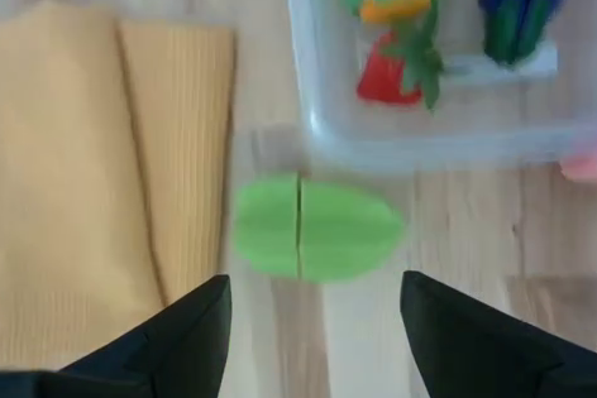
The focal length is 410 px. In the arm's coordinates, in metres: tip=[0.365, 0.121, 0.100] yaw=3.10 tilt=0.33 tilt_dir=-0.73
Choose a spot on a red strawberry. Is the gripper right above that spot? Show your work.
Red strawberry: at (380, 84)
Spot straight below the gripper: (343, 240)
Error right in the picture: about 0.013 m
Error up in the picture: about 0.066 m
Picture right, in the arm's axes = (cos(yaw), sin(yaw)) = (cos(3.10), sin(3.10)) = (-0.999, 0.042)
Picture up, in the arm's axes = (-sin(yaw), cos(yaw)) = (-0.042, -0.999)
Move = error right * picture right + error up * picture up = 0.013 * (-0.999, 0.042) + 0.066 * (-0.042, -0.999) = (-0.016, -0.065) m
Goal = tip + move = (0.365, 0.121) + (-0.016, -0.065) = (0.349, 0.056) m
Length of the move = sqrt((-0.016)^2 + (-0.065)^2) = 0.067 m
Lined up (within 0.02 m)? 0.067 >= 0.02, so no
